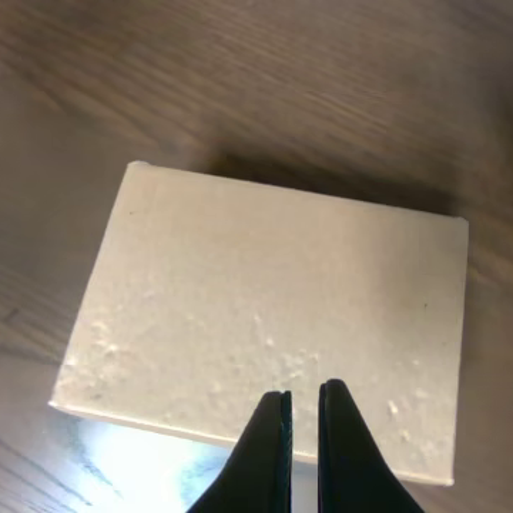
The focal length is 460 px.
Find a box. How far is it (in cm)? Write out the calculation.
Position in the image: (268, 308)
Endpoints: (87, 288), (458, 354)
Span in the image = sqrt((458 - 87)^2 + (354 - 288)^2) = 377 px
Real span: about 20.0 cm
Distance from the camera = focal length * real span / span in the image = 460 * 20.0 / 377 = 24.4 cm
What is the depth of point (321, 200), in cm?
26.3
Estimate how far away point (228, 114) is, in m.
0.373
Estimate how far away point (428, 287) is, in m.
0.252
